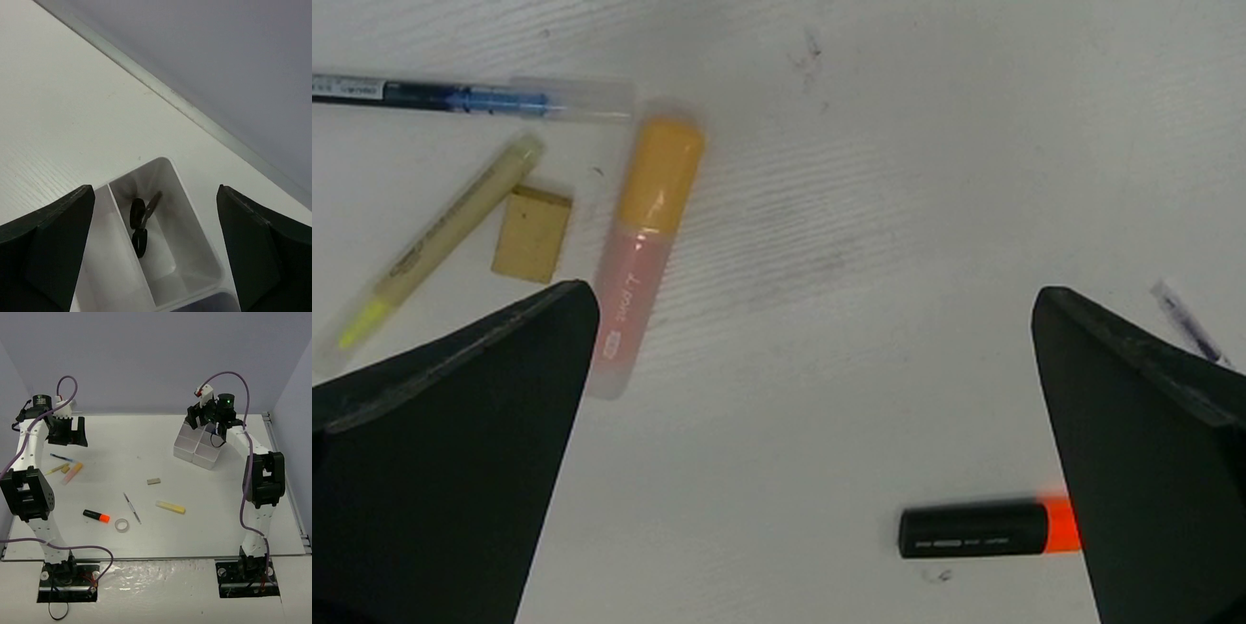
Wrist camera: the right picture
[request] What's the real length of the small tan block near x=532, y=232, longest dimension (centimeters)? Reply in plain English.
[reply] Along its longest axis, the small tan block near x=532, y=232 measures 3.5 centimeters.
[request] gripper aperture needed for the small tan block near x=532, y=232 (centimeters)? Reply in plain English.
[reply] A gripper closing on the small tan block near x=532, y=232 needs an opening of about 2.2 centimeters.
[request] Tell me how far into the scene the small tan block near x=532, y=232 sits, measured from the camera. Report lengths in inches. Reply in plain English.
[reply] From the viewpoint of this photo, the small tan block near x=532, y=232 is 10.9 inches away.
